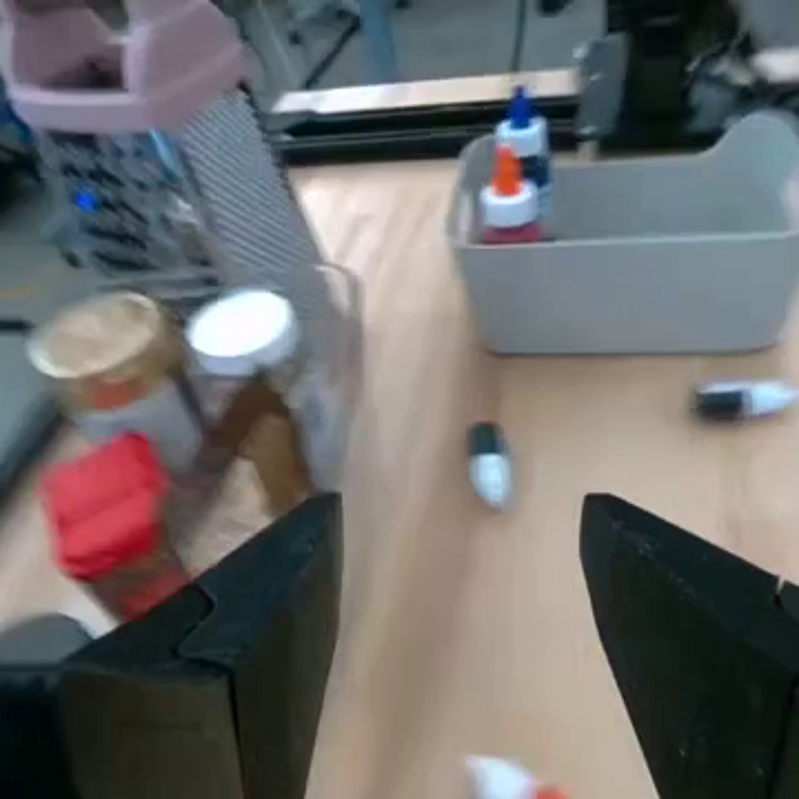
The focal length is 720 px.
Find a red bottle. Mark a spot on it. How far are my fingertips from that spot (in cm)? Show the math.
Where the fingertips would meet: at (467, 531), depth ~ 11.0 cm
Red bottle: at (511, 196), depth ~ 37.4 cm
Ahead = object depth - fingertip depth = 37.4 - 11.0 = 26.4 cm
Right of the fingertips ~ 4.8 cm
Down from the fingertips ~ -12.8 cm
Total distance = sqrt(ahead**2 + right**2 + down**2) = sqrt(26.4**2 + 4.8**2 + (-12.8)**2) = 29.7 cm
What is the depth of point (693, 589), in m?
0.073
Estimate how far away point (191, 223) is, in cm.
35.5
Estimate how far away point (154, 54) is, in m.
0.308
